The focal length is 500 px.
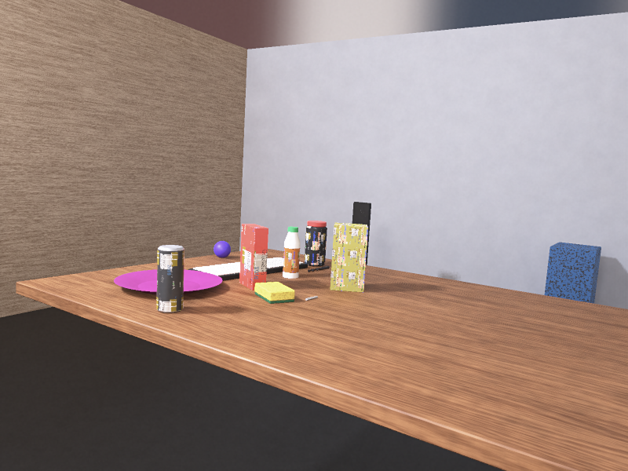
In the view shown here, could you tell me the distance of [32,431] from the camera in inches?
84.78

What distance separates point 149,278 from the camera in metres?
1.29

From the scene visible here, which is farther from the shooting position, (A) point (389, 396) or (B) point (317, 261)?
(B) point (317, 261)

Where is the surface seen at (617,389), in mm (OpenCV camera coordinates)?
(460, 234, 762)

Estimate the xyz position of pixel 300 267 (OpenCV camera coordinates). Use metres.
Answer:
(-0.043, 0.099, 1.569)

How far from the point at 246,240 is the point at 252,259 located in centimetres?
6.2

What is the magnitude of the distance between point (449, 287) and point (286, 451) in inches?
44.79

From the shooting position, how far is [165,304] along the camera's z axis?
3.327 feet

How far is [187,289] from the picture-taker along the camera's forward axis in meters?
1.21

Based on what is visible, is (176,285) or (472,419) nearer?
(472,419)

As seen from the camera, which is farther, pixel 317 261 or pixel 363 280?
pixel 317 261

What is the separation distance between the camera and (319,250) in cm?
161.9

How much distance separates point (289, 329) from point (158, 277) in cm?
28.9

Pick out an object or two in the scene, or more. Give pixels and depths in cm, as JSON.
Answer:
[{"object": "plate", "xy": [150, 281], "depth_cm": 127.4}, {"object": "sponge", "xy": [274, 292], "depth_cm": 114.0}, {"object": "jar", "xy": [315, 243], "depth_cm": 161.5}, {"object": "ball", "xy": [222, 249], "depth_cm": 166.0}]

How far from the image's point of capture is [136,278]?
49.92 inches

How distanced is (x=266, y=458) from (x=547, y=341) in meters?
1.43

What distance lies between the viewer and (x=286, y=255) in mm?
1426

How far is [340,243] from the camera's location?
1293 mm
